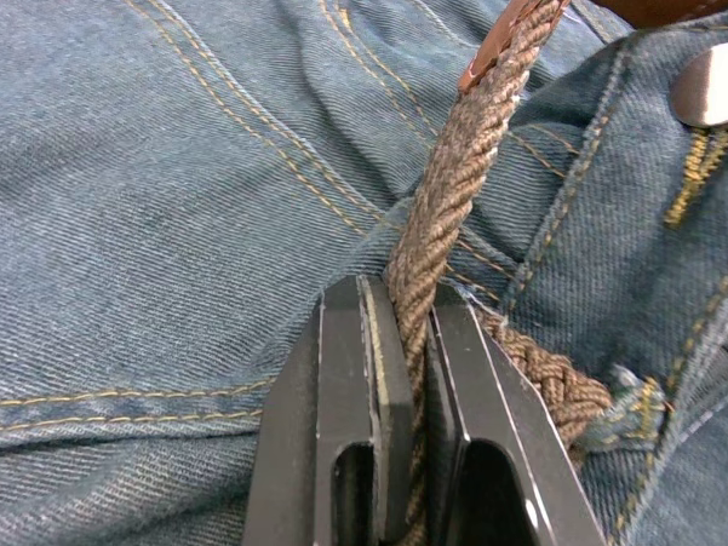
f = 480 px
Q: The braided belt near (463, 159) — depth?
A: 7.6cm
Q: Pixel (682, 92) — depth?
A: 9.7cm
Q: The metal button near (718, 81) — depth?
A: 9.3cm
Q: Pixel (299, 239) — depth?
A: 12.6cm
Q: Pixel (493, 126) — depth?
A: 7.6cm
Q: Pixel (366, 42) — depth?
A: 16.5cm
